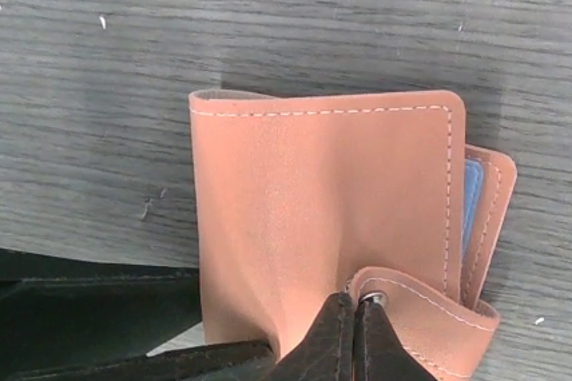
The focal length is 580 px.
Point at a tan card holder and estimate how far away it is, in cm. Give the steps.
Location: (326, 171)
Opposite edges: (199, 240), (496, 240)
Apparent span = 496 − 199 = 297 px
Actual span ≈ 8.0 cm
Depth = focal length × actual span / apparent span = 580 × 8.0 / 297 = 15.6 cm
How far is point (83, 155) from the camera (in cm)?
17.8
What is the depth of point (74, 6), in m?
0.16
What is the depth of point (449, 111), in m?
0.13
